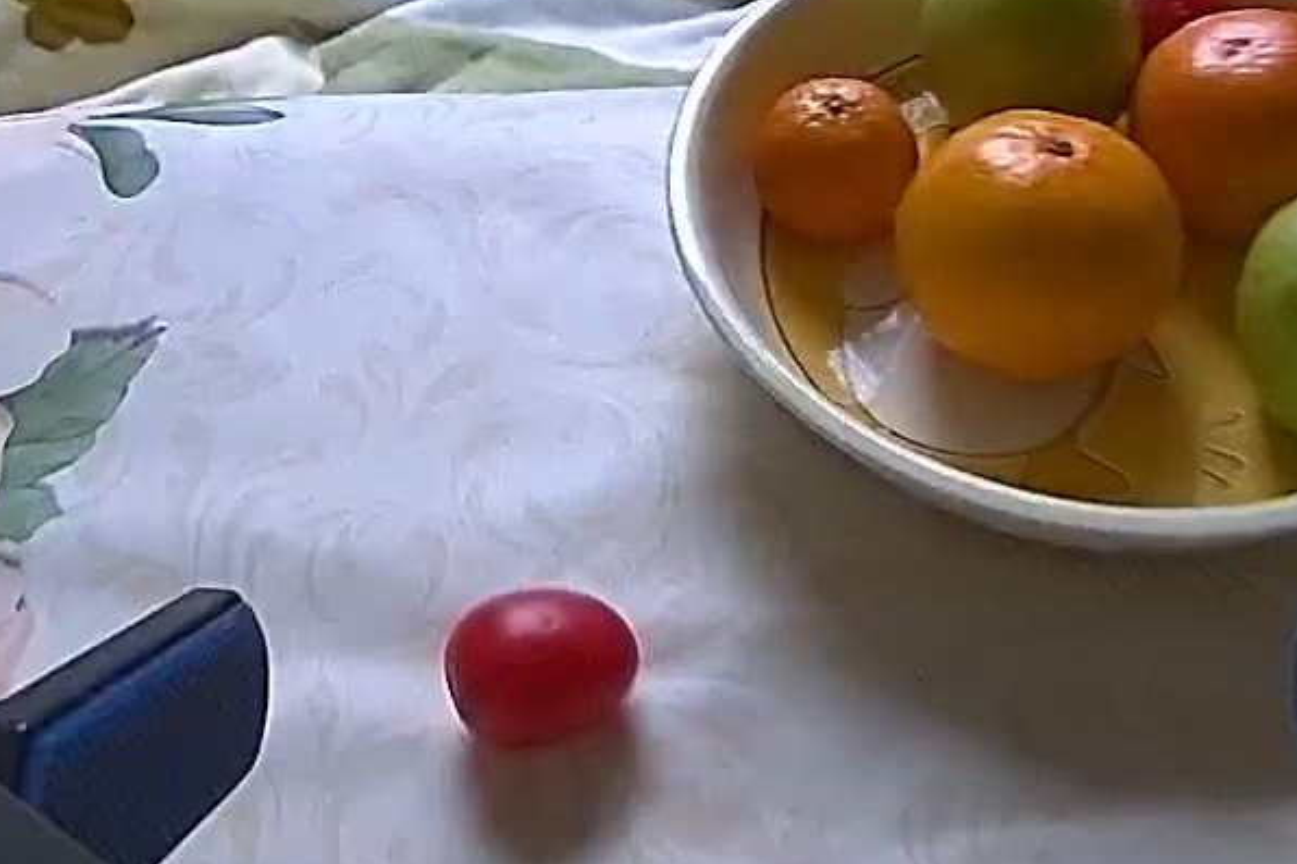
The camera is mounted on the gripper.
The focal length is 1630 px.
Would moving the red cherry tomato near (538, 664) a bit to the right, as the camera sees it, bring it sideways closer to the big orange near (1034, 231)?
yes
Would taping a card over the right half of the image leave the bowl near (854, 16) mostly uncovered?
no
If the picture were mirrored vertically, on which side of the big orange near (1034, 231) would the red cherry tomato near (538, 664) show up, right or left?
left
